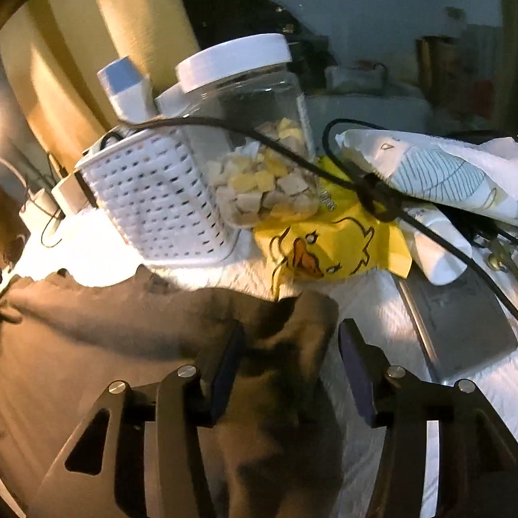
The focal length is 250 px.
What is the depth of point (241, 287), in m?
0.169
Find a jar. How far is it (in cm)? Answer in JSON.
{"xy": [241, 81], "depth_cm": 9.5}
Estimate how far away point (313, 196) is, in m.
0.139
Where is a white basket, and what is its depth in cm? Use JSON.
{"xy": [145, 179], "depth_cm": 13.0}
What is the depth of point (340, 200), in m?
0.142
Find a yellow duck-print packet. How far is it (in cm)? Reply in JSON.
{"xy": [341, 242], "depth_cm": 13.3}
